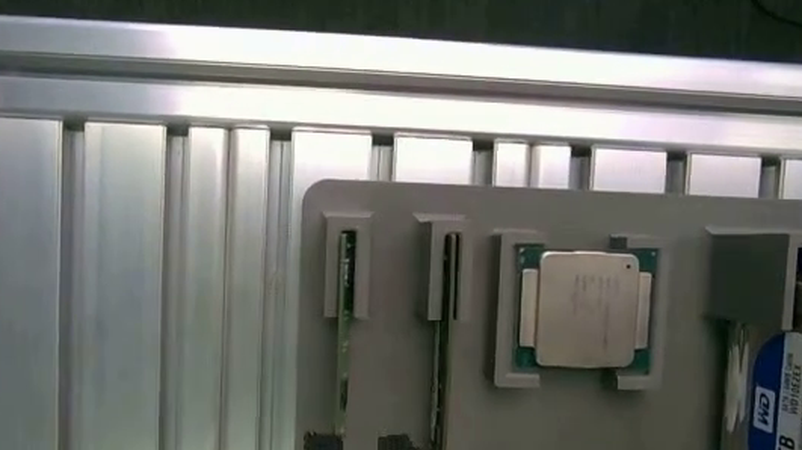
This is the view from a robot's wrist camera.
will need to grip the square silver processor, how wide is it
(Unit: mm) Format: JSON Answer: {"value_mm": 38}
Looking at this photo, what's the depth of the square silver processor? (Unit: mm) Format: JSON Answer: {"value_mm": 218}
